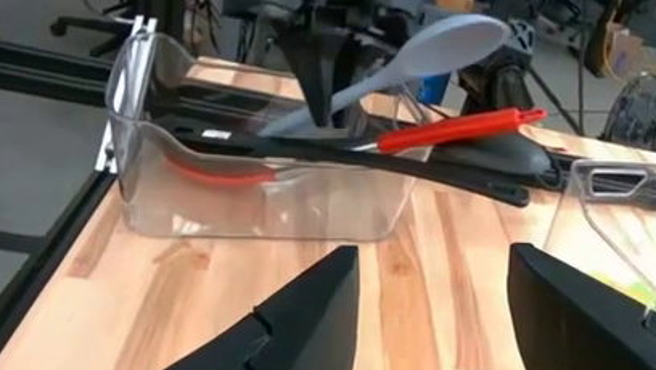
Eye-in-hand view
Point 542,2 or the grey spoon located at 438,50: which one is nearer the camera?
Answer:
The grey spoon located at 438,50
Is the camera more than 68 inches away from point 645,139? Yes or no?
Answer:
Yes
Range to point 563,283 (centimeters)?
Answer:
7.9 centimeters
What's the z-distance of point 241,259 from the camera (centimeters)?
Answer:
42.4 centimeters
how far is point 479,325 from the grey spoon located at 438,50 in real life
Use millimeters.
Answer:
218 millimeters
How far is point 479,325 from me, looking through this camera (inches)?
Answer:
16.1 inches
